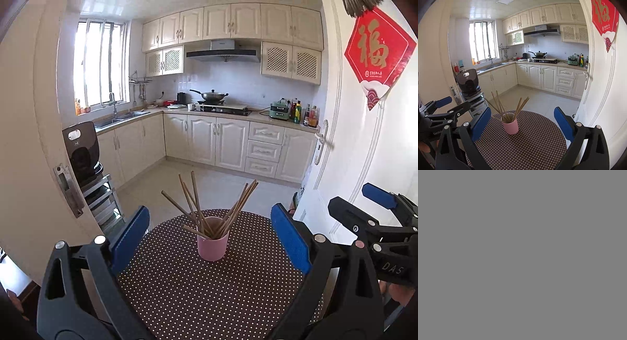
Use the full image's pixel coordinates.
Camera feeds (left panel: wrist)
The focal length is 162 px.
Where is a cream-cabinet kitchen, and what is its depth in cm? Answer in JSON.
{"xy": [222, 141], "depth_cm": 198.5}
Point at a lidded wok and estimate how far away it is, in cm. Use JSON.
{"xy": [213, 95], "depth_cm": 200.4}
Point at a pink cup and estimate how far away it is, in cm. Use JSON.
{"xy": [212, 247], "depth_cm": 34.9}
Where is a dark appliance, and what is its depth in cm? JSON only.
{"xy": [83, 151], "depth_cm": 61.2}
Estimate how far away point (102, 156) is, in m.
1.35
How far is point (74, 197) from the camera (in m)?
0.27
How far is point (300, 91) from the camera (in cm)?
177.3
